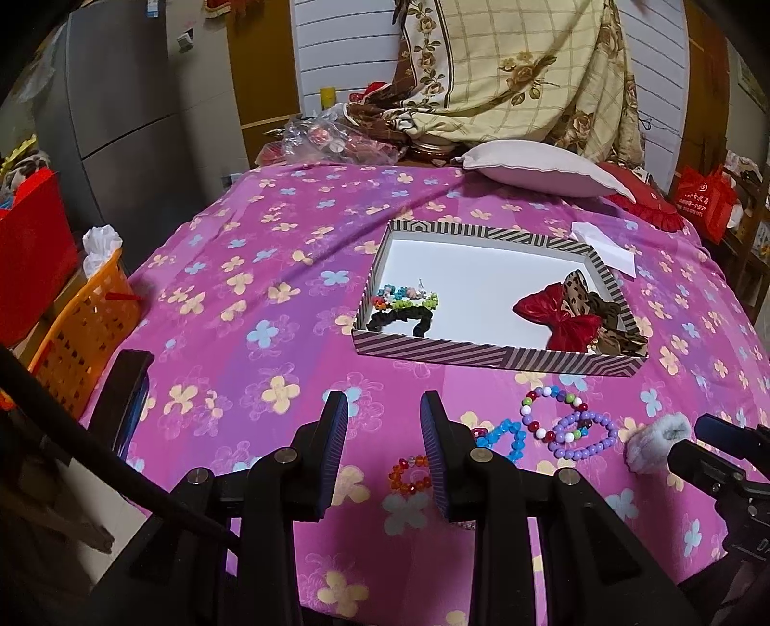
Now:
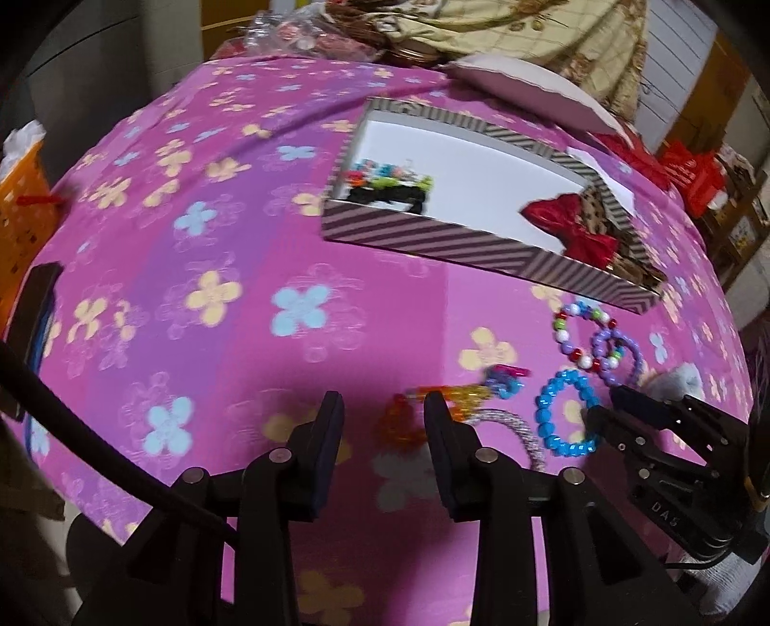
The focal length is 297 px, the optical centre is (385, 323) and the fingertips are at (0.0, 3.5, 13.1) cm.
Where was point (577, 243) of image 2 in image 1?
[560, 329]
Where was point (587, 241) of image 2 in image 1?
[570, 325]
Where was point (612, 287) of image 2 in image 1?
[589, 363]
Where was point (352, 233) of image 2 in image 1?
[376, 350]
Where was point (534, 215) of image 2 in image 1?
[523, 310]
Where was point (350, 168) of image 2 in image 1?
[375, 295]
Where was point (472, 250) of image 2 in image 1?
[463, 354]
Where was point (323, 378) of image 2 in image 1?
[353, 449]
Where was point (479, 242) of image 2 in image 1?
[467, 349]
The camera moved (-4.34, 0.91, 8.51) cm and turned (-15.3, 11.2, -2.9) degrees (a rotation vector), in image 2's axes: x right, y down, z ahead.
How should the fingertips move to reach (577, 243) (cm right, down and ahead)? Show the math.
Same point in image 1: (560, 329)
Lens distortion: too large to triangulate
Depth by eye ~ 23.0 cm
Right of the camera ~ 18.1 cm
Down from the camera ~ -7.5 cm
From the fingertips = (right, down, depth) - fingertips = (18.1, -7.5, 23.0) - (0.0, 3.5, 13.1) = (18.1, -11.0, 9.9) cm
Between the fingers? no
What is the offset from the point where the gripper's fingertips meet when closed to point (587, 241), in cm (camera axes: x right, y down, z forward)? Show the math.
Same point in image 1: (570, 325)
Lens distortion: too large to triangulate
Depth by eye ~ 22.8 cm
Right of the camera ~ 19.4 cm
Down from the camera ~ -7.8 cm
From the fingertips = (right, down, depth) - fingertips = (19.4, -7.8, 22.8) - (0.0, 3.5, 13.1) = (19.4, -11.3, 9.7) cm
Between the fingers? no
